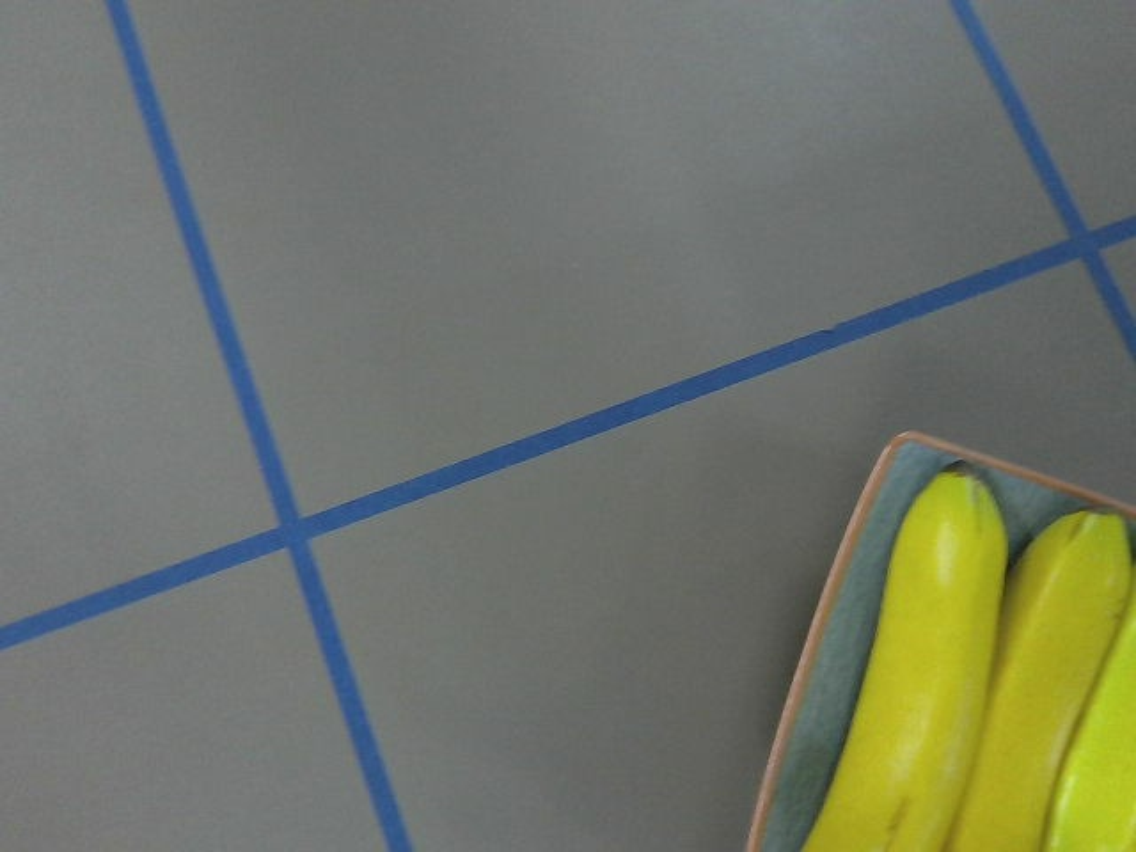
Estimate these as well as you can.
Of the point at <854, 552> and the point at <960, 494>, the point at <854, 552> is lower.
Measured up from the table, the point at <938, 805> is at 0.070 metres.
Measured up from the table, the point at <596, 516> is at 0.000 metres.
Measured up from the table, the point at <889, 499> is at 0.060 metres.
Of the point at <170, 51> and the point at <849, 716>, the point at <170, 51> is lower.
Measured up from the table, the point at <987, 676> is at 0.067 metres.
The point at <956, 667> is 0.076 metres above the table.
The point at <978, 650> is 0.075 metres above the table.
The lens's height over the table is 0.382 metres.
